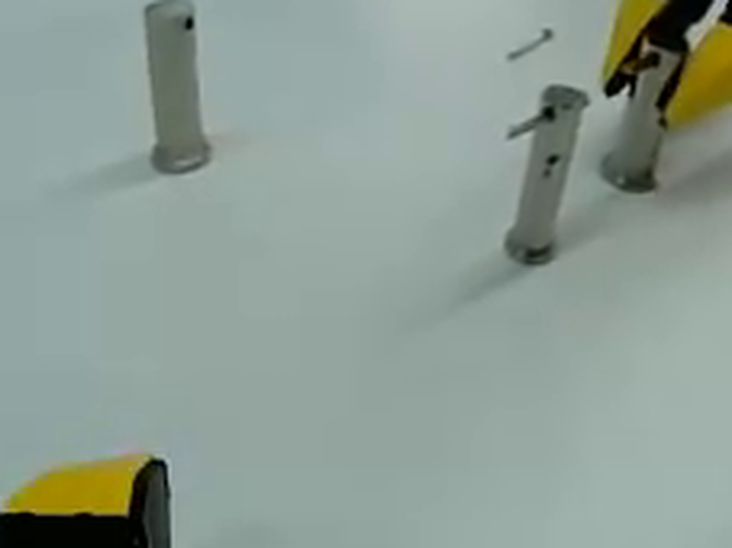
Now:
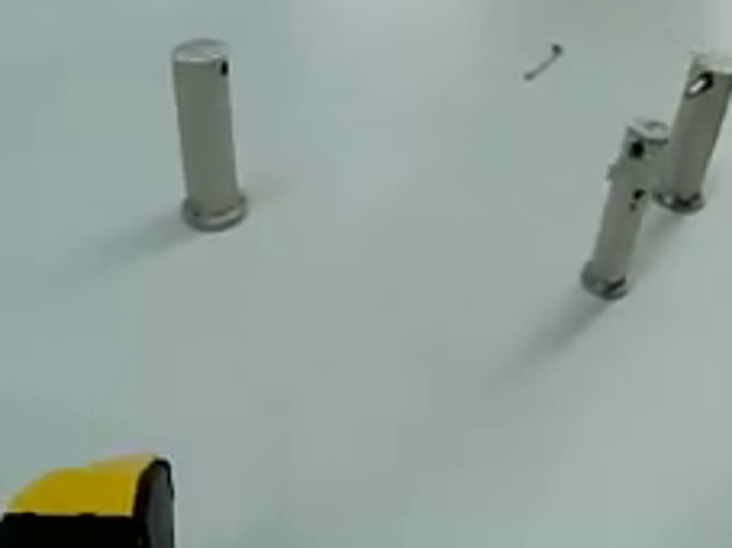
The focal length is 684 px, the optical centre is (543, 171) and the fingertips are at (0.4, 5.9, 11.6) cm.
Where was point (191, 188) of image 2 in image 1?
[160, 134]
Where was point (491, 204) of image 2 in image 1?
[440, 169]
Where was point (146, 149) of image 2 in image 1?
[130, 100]
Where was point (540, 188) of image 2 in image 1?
[492, 158]
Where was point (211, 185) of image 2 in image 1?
[175, 131]
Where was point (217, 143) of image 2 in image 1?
[182, 92]
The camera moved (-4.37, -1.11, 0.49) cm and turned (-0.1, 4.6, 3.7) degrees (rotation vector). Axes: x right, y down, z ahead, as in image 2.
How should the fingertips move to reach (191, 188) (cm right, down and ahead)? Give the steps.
In image 1: (160, 134)
Lens distortion: too large to triangulate
Depth ≈ 21.7 cm
Right of the camera ≈ -12.3 cm
Down from the camera ≈ 0.6 cm
Offset = (right, down, depth) - fingertips = (-12.3, 0.6, 21.7) - (0.4, 5.9, 11.6) = (-12.7, -5.3, 10.1) cm
Between the fingers? no
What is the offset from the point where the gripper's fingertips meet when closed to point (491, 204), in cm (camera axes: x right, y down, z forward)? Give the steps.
In image 1: (440, 169)
Lens distortion: small
With the camera's turn undone = (440, 169) rotated by (0.1, -4.6, -3.7) degrees = (383, 176)
Shift in x = 383 - 491 = -108 px
Pixels from centre = 383 - 543 = -160 px
Depth = (focal length * move right - pixels from centre * move ahead) / shift = (684 * (-4.37) - (-160) * 0.49) / (-108) = (-2989.08 - (-78.4)) / (-108) = -2910.68 / (-108) = 27.0 cm
Right of the camera = (x - centre x) * depth / focal length = (491 - 543) * 27.0 / 684 = -2.1 cm
Down from the camera = (y - centre y) * depth / focal length = (204 - 171) * 27.0 / 684 = 1.3 cm
Offset = (right, down, depth) - fingertips = (-2.1, 1.3, 27.0) - (0.4, 5.9, 11.6) = (-2.5, -4.6, 15.4) cm
Between the fingers? no
